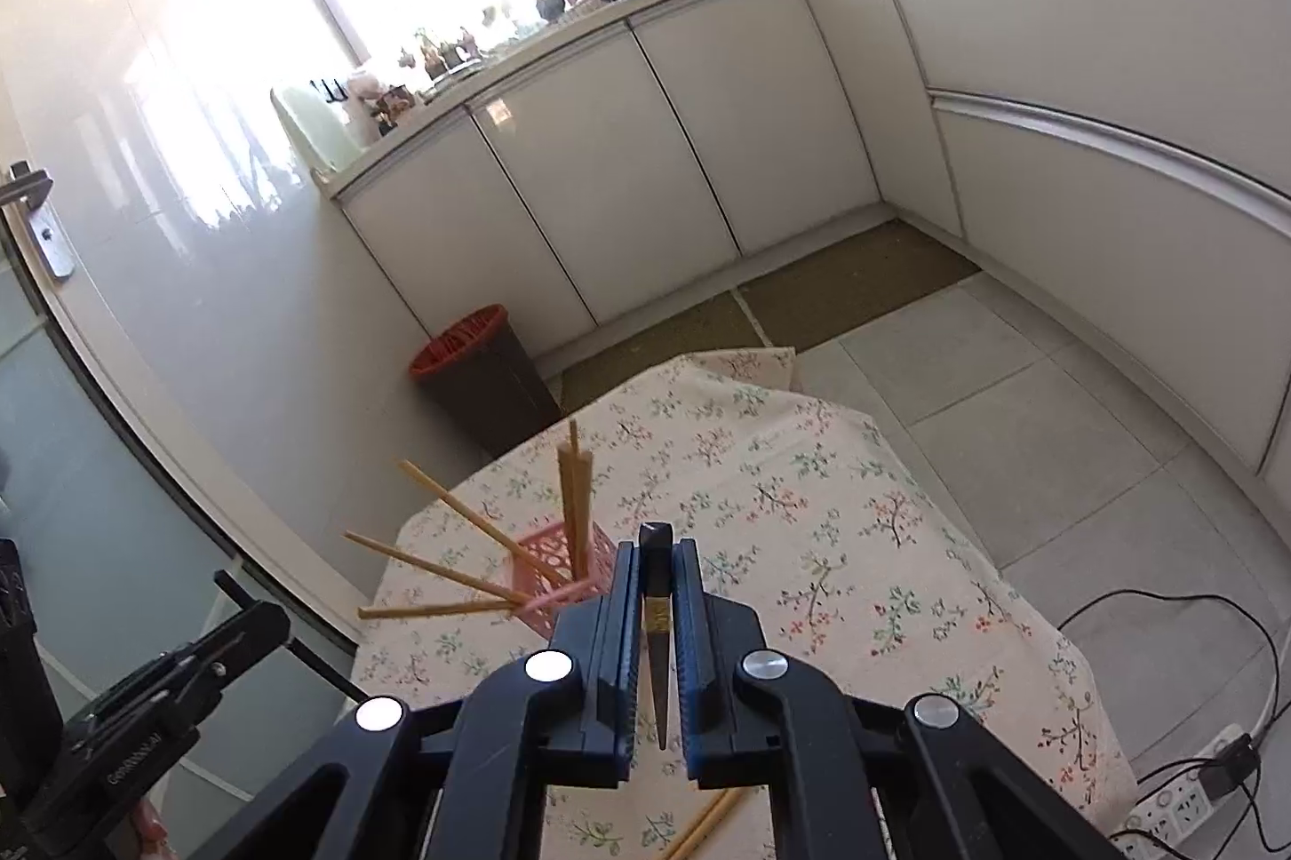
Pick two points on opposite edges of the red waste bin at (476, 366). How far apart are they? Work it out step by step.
True size ≈ 22.2 cm
Opposite edges: (443, 408), (530, 359)
Apparent size = √((530 - 443)² + (408 - 359)²) = 100 px
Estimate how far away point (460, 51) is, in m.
1.375
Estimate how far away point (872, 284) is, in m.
1.116
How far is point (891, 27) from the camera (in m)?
0.715
